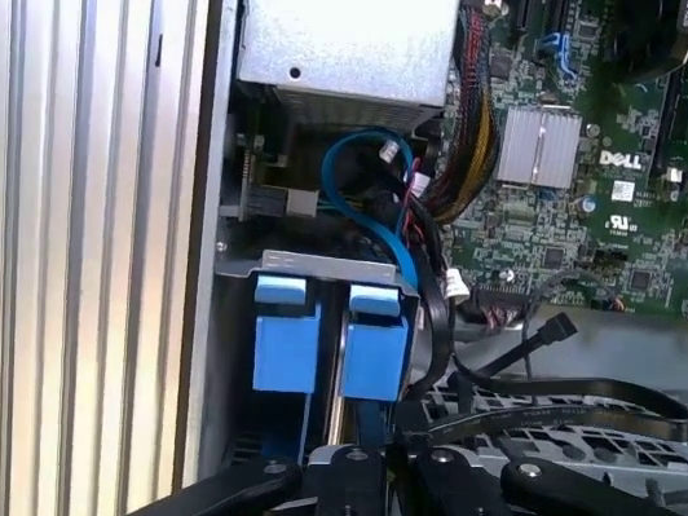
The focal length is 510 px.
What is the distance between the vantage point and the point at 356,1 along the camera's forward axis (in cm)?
14.8

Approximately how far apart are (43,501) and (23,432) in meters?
0.050

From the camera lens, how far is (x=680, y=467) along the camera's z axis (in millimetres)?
249

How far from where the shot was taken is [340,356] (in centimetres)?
17.6

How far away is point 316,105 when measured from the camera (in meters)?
0.173

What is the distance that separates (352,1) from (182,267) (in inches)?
8.66

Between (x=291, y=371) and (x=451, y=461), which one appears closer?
(x=451, y=461)

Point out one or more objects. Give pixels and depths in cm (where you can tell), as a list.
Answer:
- disk [375, 349]: 17.2 cm
- light blue cable [330, 173]
- grey sheet-metal drive cage [320, 267]: 16.8 cm
- flat black cable [558, 418]
- motherboard [592, 170]: 30.1 cm

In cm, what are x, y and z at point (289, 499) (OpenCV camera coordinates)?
(-1.1, 5.0, 10.5)

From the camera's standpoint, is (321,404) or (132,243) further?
(132,243)

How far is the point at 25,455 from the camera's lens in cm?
33.4

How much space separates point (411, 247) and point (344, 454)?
0.399ft

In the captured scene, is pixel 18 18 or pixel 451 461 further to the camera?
pixel 18 18

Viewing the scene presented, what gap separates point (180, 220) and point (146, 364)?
0.096 m

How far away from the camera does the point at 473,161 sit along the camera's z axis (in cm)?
22.7

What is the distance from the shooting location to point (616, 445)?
26.8 centimetres

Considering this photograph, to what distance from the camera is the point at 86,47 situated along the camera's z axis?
0.304 m

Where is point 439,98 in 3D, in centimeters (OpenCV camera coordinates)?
(2.8, -4.7, 15.3)
